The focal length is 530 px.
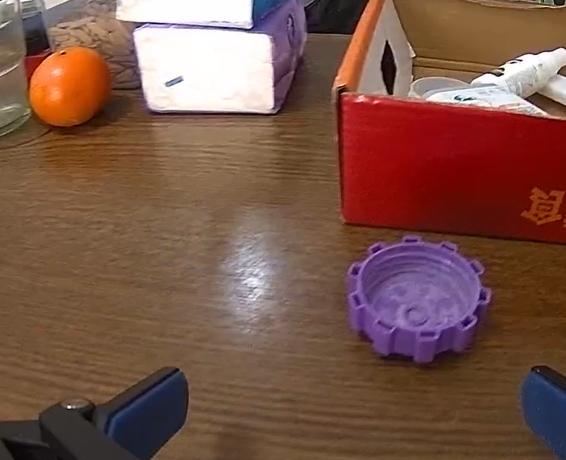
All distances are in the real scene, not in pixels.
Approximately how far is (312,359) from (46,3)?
1.182 feet

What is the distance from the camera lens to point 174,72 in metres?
0.339

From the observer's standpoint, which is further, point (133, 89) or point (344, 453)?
point (133, 89)

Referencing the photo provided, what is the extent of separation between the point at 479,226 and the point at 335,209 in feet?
0.235

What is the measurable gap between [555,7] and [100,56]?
34.6 cm

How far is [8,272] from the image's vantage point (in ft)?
0.801

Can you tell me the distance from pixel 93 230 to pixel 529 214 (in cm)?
21.5

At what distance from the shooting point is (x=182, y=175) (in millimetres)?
299

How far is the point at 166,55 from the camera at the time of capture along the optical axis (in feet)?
1.089

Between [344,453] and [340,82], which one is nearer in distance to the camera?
[344,453]

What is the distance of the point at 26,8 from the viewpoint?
1.240 feet

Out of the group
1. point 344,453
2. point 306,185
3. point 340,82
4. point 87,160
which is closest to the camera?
point 344,453

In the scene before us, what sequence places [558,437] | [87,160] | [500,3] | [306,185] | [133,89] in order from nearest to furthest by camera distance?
[558,437]
[306,185]
[87,160]
[500,3]
[133,89]

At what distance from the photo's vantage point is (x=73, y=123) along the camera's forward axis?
0.355 m

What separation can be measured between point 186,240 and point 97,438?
6.86 inches

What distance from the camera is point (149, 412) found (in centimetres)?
11.4

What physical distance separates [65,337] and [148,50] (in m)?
0.205

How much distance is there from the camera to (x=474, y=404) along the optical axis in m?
0.168

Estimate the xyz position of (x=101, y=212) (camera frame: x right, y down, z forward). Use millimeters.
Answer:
(-100, -10, 276)

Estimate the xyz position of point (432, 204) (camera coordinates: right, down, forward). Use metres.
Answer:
(0.067, -0.012, 0.229)

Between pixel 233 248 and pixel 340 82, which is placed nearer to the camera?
pixel 340 82

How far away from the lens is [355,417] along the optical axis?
0.557 feet

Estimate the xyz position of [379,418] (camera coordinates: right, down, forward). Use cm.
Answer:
(3.2, 6.4, 16.9)
